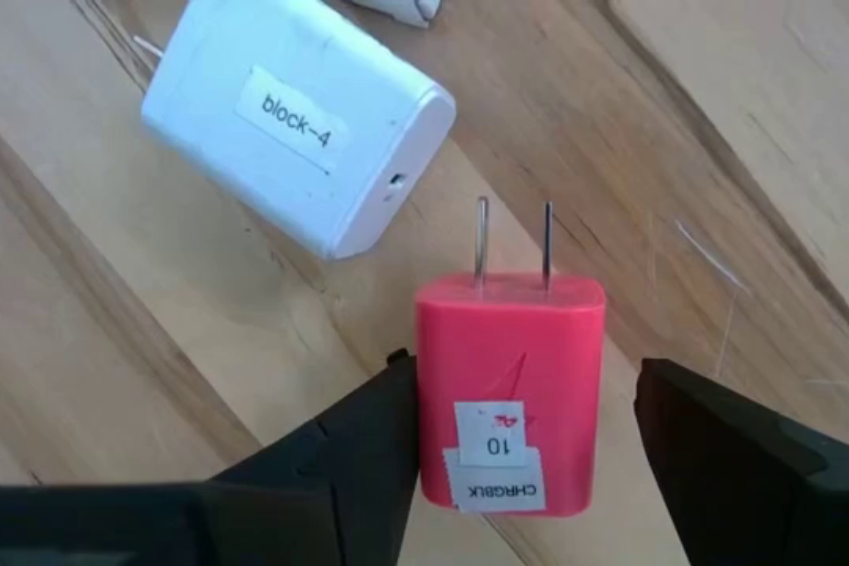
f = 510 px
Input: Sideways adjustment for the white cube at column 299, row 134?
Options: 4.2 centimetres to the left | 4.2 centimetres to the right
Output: 4.2 centimetres to the left
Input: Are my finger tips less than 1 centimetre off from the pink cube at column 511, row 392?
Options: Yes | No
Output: No
